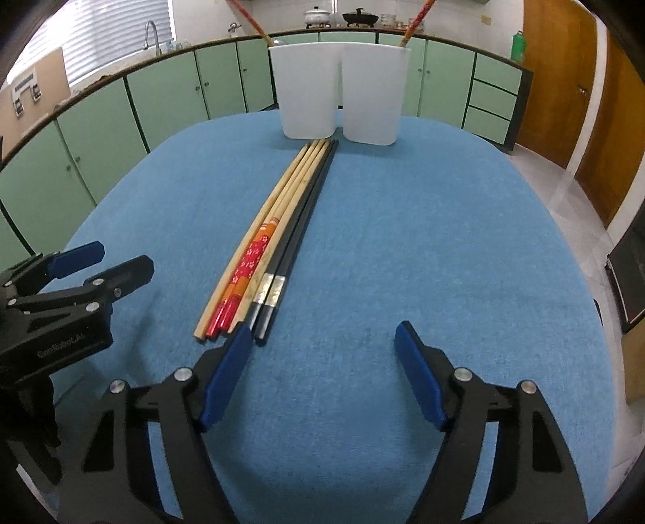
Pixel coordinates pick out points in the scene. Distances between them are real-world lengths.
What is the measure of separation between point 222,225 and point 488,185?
267 millimetres

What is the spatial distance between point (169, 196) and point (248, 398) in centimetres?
21.6

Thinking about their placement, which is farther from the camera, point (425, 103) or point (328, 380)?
point (425, 103)

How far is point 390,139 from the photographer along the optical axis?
0.256m

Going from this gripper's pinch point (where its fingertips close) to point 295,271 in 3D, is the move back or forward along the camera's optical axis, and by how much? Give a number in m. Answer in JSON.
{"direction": "forward", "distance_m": 0.022}

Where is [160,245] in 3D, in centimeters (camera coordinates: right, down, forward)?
(-13.4, -1.5, 17.1)

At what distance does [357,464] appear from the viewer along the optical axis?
84 mm

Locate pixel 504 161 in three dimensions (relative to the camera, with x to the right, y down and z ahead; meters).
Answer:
(0.261, -0.148, 0.264)

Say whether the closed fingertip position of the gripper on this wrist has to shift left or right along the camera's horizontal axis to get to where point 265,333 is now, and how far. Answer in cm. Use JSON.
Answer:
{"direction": "left", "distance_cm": 3.2}

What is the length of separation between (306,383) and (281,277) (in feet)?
0.207

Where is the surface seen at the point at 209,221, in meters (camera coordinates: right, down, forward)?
(-0.094, -0.034, 0.185)

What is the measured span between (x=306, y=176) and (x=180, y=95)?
1492 mm

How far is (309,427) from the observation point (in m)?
0.096

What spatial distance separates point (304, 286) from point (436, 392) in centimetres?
9.6

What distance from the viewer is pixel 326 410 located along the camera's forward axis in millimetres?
101

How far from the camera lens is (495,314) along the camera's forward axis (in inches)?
4.97

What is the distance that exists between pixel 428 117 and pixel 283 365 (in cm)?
205.5

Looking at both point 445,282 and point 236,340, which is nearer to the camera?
point 236,340

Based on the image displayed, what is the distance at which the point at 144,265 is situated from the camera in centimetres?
12.5

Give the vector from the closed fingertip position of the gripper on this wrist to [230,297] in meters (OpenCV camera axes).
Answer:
(-0.055, -0.017, 0.008)

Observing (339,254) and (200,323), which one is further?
(339,254)

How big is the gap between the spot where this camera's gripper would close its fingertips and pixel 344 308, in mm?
17

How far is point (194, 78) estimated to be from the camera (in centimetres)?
104.8

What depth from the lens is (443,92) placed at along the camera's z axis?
4.420 feet

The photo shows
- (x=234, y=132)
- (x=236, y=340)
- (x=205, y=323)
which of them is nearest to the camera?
(x=236, y=340)

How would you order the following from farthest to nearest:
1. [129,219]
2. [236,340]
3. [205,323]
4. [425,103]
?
[425,103]
[129,219]
[205,323]
[236,340]

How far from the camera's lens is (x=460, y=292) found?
138 millimetres
